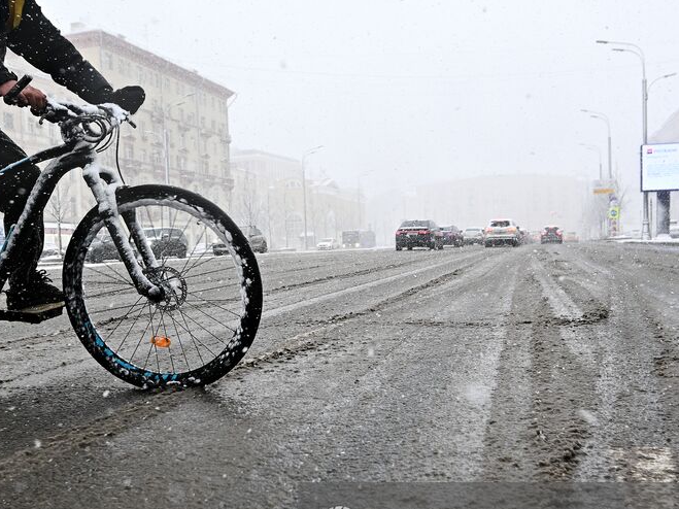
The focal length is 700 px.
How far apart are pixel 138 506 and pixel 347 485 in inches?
17.2

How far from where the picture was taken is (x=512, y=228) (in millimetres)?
42815

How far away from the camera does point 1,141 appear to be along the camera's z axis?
2.76 m

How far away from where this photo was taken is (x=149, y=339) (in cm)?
289

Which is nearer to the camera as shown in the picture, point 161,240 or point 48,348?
point 161,240

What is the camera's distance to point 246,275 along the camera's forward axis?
2.53 metres

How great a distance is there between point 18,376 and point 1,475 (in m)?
1.25

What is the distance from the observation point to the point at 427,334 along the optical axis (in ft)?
12.1

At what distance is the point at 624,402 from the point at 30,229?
2.17 metres

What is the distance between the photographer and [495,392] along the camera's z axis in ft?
7.78

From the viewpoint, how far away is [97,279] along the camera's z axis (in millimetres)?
2550

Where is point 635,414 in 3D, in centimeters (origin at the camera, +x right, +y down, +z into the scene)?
(85, 46, 209)

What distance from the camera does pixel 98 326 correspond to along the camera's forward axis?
2.57 meters

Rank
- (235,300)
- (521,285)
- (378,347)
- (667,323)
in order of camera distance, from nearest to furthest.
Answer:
(235,300), (378,347), (667,323), (521,285)

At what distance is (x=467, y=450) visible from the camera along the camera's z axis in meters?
1.74

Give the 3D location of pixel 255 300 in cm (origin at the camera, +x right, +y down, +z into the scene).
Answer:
(-32, 17, 257)

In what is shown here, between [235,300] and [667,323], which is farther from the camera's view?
[667,323]

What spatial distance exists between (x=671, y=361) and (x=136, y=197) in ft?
7.26

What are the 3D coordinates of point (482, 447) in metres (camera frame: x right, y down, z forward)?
(0.35, 0.47, 1.76)

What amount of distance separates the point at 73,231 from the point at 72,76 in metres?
0.82

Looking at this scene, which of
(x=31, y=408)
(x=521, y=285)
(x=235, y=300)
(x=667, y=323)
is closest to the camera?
(x=31, y=408)

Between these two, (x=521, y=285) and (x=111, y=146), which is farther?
(x=521, y=285)

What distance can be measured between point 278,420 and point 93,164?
4.02 ft
